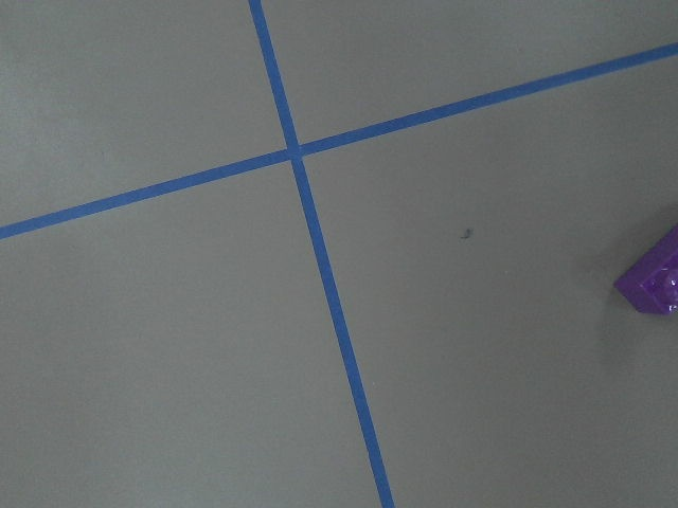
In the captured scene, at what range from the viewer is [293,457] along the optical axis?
40.3 cm

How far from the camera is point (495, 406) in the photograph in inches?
15.72

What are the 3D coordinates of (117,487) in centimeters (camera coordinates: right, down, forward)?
(-18.5, 19.2, 40.8)

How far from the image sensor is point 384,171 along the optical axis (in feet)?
1.35

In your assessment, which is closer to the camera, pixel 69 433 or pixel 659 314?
pixel 659 314

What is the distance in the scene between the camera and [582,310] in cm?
40.1

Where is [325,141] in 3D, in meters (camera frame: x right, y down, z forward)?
(-0.012, -0.098, 0.415)

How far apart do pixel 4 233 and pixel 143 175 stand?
13.0 cm

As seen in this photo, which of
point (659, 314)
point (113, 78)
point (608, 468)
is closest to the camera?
point (659, 314)

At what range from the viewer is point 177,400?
0.41m

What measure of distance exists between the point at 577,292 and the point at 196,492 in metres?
0.35

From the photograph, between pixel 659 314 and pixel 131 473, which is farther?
pixel 131 473

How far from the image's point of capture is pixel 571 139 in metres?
0.41

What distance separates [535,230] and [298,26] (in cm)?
26.4

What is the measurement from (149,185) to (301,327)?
0.18 metres

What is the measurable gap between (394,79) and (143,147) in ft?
0.73

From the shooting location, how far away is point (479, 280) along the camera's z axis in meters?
0.41

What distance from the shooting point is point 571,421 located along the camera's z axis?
1.300 ft

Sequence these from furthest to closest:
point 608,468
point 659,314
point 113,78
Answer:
point 113,78, point 608,468, point 659,314

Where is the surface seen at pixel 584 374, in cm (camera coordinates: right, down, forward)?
(19.8, 9.5, 39.8)

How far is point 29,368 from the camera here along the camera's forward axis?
0.41 m

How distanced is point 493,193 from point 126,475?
0.38 m
